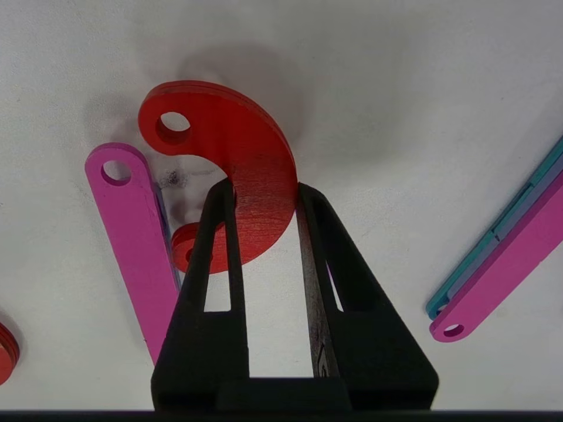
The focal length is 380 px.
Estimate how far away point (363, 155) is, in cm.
13.4
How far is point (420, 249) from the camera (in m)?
0.161
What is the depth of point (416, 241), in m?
0.158
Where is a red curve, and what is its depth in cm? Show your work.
Location: (241, 170)
Opposite edges: (171, 82), (286, 227)
Size in the image = √((286 - 171)² + (227 - 82)²) = 185 px
Physical size ≈ 5.9 cm
Distance = focal length × physical size / size in the image = 380 × 5.9 / 185 = 12.1 cm
